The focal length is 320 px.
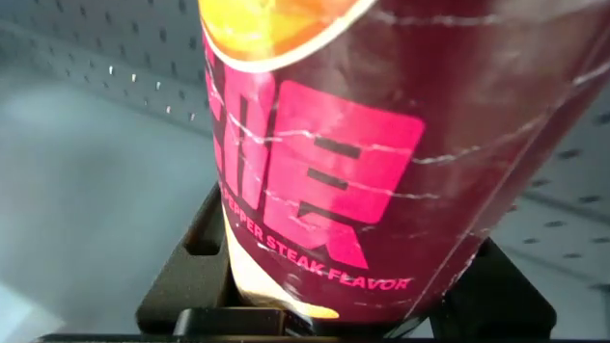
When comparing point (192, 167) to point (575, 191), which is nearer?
point (575, 191)

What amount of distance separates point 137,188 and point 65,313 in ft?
0.363

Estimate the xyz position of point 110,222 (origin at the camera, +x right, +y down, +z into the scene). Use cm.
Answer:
(-16.7, 4.4, 27.0)

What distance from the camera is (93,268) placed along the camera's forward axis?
0.799ft

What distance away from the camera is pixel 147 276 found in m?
0.238

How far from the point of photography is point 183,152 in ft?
1.028

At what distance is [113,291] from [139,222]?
0.059 m

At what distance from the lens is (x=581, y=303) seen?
0.813 ft

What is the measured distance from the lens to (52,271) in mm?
240

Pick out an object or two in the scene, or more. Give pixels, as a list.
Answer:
- can [383,141]

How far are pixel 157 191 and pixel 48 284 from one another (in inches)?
4.06

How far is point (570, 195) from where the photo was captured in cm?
22.3

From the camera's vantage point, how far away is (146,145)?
12.36 inches

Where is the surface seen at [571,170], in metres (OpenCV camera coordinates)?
(0.180, -0.001, 0.211)

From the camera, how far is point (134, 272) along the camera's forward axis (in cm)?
24.1

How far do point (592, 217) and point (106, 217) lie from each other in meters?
0.385
